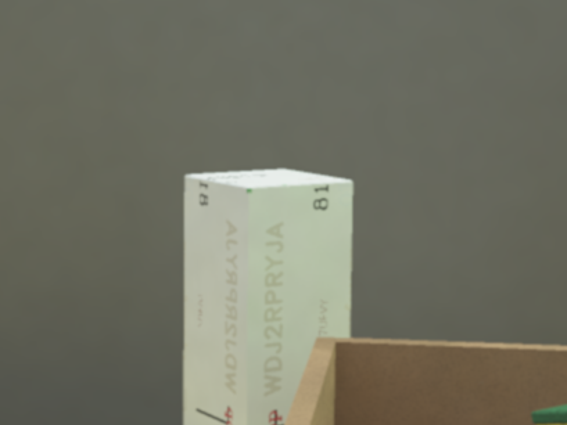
Question: How far away from the viewer does the box at 257,310 sit in meters?
Answer: around 0.893 m

Question: The surface at 501,328 is how far from the camera in meters?
Answer: around 1.192 m

Question: Depth estimate for the surface at 164,345, please. Answer in meters.
Answer: around 1.223 m

Question: How much greater is the camera distance to the surface at 344,148 than to the surface at 329,367 in meters?
Answer: around 0.363 m

Question: Which one's nearer, the surface at 433,370 or the surface at 544,331?
Answer: the surface at 433,370

Question: How far is the box at 257,310 located from the surface at 433,370 in meters?
Answer: around 0.106 m

Question: dist the surface at 329,367 to the surface at 297,213 in meters?
Answer: around 0.113 m

Question: How far is the surface at 297,213 from where the picture was taken in meters?
Answer: around 0.901 m

